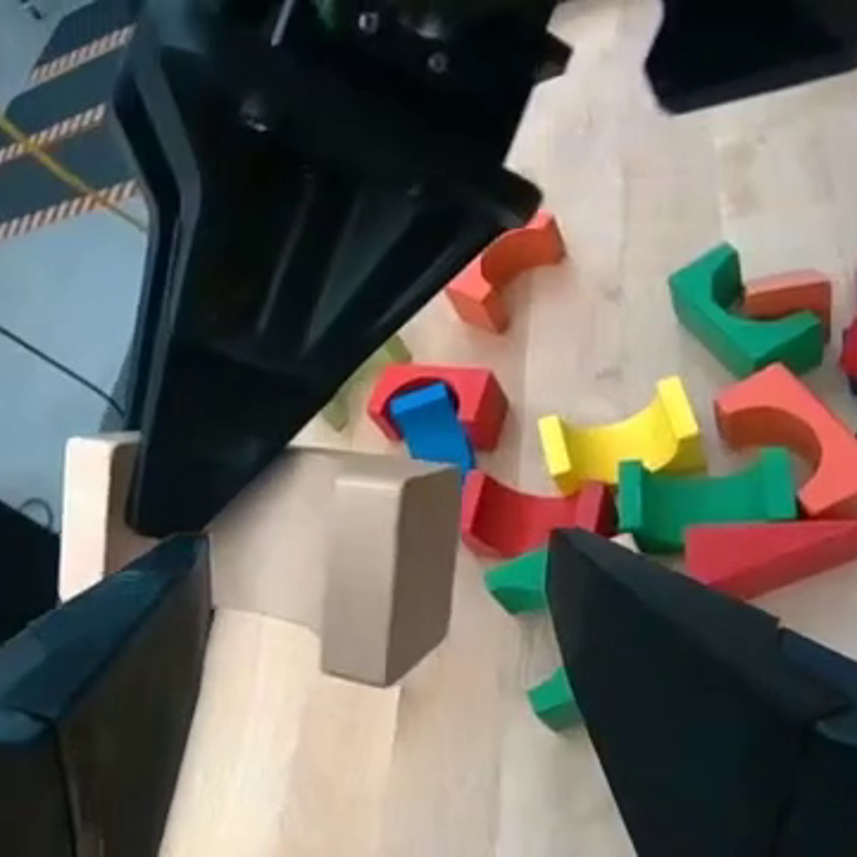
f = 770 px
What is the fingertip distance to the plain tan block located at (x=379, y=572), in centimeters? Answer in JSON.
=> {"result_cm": 0.6}
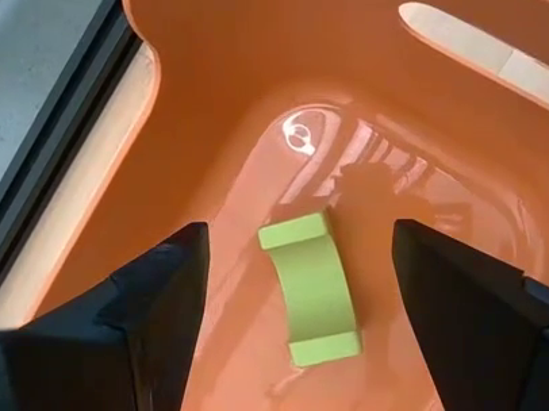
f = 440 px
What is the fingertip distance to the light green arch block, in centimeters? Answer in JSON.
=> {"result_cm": 8.8}
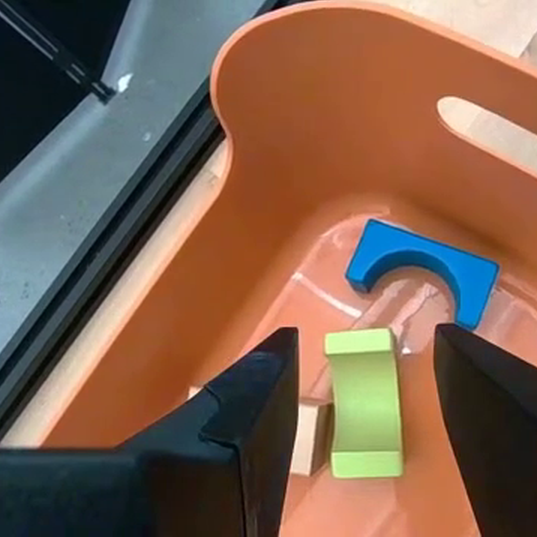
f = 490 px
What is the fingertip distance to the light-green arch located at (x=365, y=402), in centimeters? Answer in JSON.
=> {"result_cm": 11.0}
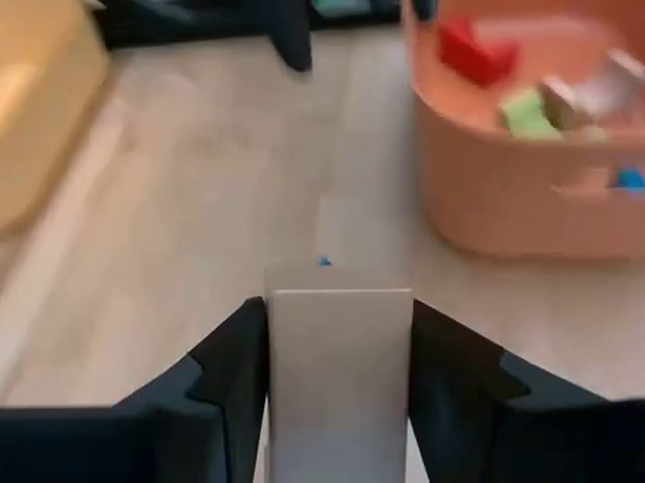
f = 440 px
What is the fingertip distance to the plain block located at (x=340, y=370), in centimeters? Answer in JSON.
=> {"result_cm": 2.2}
